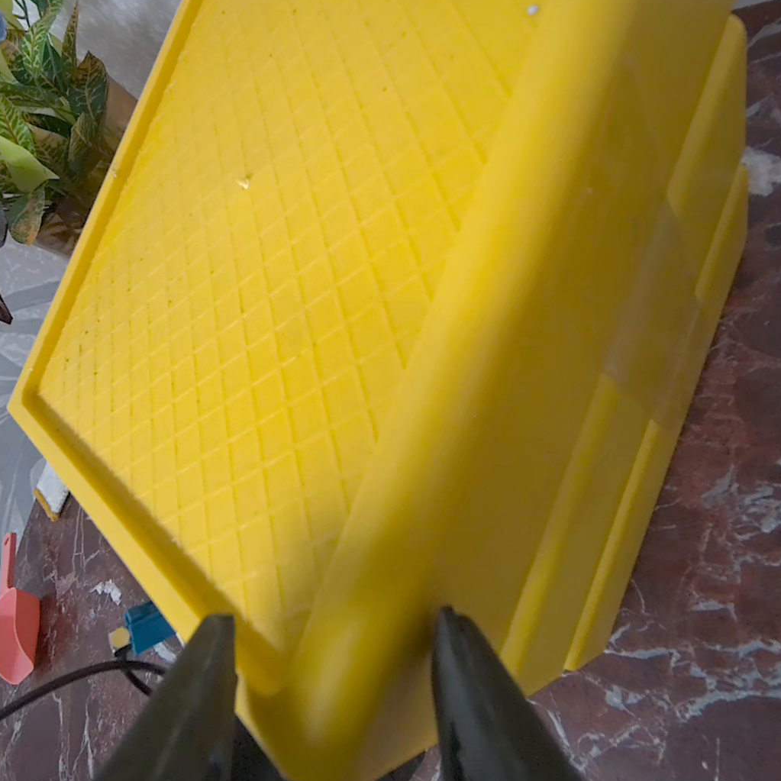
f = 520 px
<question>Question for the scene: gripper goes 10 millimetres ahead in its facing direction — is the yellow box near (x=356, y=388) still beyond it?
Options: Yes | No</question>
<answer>Yes</answer>
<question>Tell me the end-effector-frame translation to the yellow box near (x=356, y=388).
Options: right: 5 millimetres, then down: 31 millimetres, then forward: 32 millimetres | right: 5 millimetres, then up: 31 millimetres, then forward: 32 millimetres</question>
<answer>right: 5 millimetres, then up: 31 millimetres, then forward: 32 millimetres</answer>
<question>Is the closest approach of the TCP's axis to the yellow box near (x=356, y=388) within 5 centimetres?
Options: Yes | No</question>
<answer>Yes</answer>
